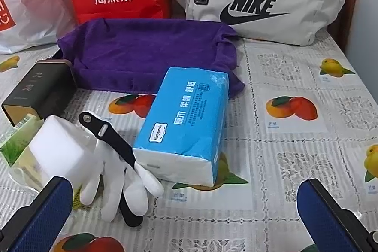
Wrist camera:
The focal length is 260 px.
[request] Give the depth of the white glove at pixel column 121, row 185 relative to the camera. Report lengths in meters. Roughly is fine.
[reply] Depth: 0.28 m.
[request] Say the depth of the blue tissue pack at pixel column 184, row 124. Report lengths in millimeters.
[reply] I'd say 296 mm.
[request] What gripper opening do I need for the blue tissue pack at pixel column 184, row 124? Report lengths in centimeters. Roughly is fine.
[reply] It's about 9 cm across.
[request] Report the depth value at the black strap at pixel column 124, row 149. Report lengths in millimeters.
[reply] About 310 mm.
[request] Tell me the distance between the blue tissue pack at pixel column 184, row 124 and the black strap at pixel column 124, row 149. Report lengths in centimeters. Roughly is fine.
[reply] Roughly 8 cm.
